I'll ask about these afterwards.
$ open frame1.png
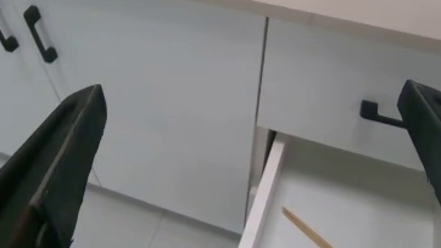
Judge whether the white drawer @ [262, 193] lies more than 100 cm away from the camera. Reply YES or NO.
NO.
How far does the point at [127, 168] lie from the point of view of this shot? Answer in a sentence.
Along the camera's viewing axis, the point at [127, 168] is 89.5 cm out.
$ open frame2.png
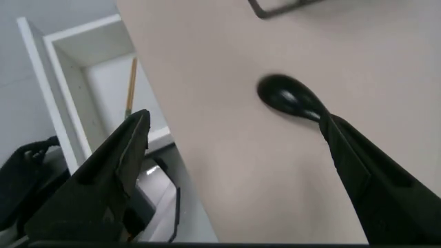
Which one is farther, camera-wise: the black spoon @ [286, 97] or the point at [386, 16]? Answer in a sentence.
In this photo, of the black spoon @ [286, 97] and the point at [386, 16], the more distant one is the point at [386, 16].
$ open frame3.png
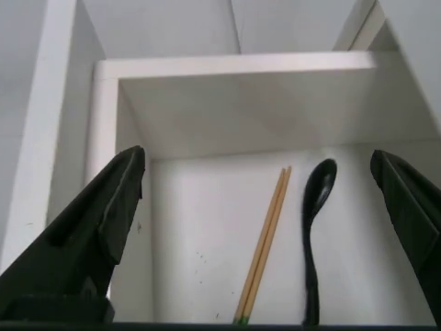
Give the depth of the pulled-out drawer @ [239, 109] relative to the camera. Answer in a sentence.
From the lens, the pulled-out drawer @ [239, 109] is about 27.3 cm away.
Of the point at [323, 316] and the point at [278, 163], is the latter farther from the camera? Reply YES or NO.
YES.
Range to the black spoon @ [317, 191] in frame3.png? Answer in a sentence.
The black spoon @ [317, 191] in frame3.png sits 32.5 cm from the camera.
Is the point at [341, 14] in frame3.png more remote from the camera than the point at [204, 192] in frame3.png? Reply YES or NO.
NO.
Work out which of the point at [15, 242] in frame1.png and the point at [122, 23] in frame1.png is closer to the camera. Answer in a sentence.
Between the point at [15, 242] in frame1.png and the point at [122, 23] in frame1.png, the one that comes first in depth is the point at [15, 242] in frame1.png.
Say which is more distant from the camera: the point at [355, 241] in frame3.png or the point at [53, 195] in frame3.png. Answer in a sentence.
Of the pair the point at [355, 241] in frame3.png and the point at [53, 195] in frame3.png, the one farther out is the point at [355, 241] in frame3.png.
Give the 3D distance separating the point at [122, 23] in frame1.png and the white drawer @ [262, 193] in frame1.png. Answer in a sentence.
The white drawer @ [262, 193] in frame1.png lies at a distance from the point at [122, 23] in frame1.png of about 32.0 cm.
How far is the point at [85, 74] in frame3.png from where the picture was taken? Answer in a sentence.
The range from the camera to the point at [85, 74] in frame3.png is 20.9 cm.
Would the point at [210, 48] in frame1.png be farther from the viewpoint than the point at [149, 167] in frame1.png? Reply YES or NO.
NO.
